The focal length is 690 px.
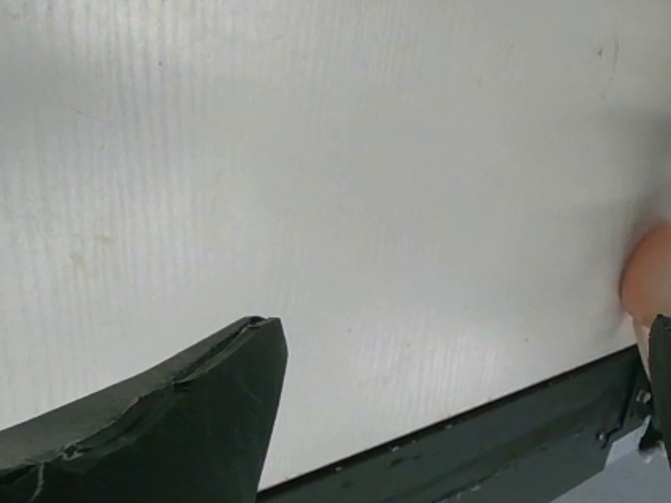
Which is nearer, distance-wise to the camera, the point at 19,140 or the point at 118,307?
the point at 19,140

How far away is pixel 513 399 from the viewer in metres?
0.471

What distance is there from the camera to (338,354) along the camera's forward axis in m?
0.354

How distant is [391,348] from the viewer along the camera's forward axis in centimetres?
37.3

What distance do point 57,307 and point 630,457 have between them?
0.572 metres

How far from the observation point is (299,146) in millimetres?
296

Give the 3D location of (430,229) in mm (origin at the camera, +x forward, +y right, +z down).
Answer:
(356, 51, -11)

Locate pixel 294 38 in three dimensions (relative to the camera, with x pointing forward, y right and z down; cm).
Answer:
(27.6, -1.5, -8.3)

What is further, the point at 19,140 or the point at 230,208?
the point at 230,208

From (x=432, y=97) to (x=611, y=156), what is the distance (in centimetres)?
16.8

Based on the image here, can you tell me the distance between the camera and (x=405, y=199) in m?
0.339

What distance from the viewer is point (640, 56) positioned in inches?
15.91

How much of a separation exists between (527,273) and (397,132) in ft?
0.497

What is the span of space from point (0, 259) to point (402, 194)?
169 mm

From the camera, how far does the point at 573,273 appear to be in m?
0.450

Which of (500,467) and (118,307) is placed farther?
(500,467)

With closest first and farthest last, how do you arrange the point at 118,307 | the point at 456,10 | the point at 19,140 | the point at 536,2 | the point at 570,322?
the point at 19,140 → the point at 118,307 → the point at 456,10 → the point at 536,2 → the point at 570,322

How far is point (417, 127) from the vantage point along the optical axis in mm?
326

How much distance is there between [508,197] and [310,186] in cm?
13.3

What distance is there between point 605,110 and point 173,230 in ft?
0.891

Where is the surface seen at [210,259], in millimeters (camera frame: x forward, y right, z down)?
(294, -49, 3)

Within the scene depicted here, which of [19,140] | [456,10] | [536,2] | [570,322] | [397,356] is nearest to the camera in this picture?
[19,140]

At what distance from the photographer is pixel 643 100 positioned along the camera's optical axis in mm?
422
